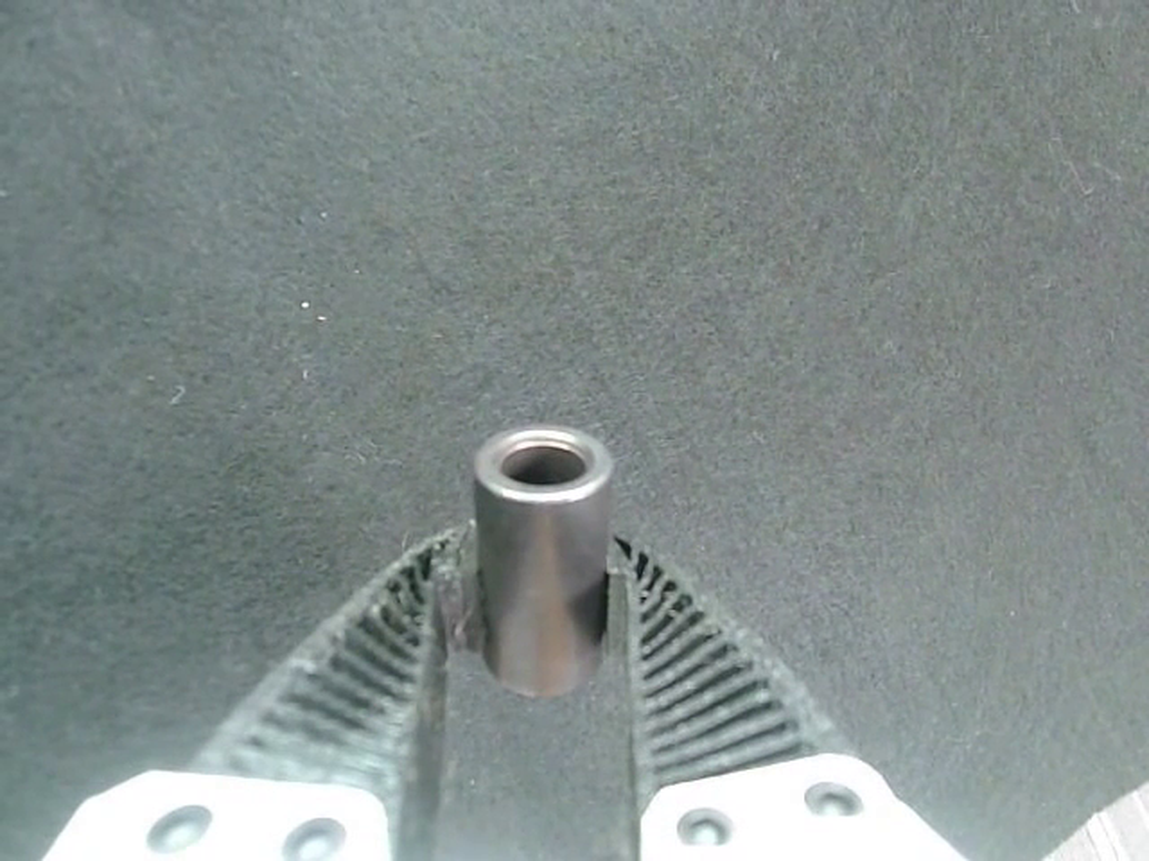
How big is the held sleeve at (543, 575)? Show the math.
Actual size ≈ 4.1 cm
Endpoints: (543, 426), (543, 696)
Size in the image = 696 − 426 = 270 px
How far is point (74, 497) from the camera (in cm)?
14.4
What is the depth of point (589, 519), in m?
0.112
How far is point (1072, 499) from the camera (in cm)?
22.5
